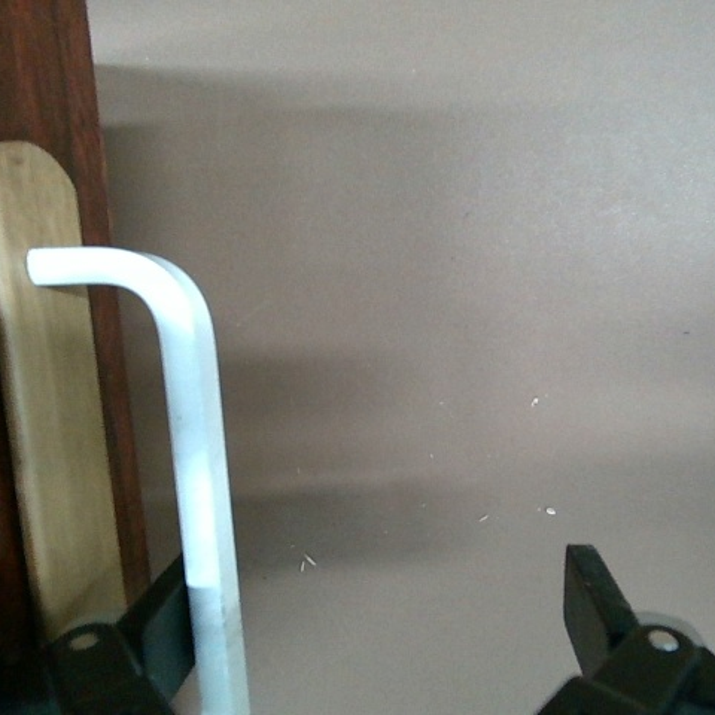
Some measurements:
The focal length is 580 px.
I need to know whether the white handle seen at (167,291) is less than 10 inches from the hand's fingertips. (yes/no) Yes
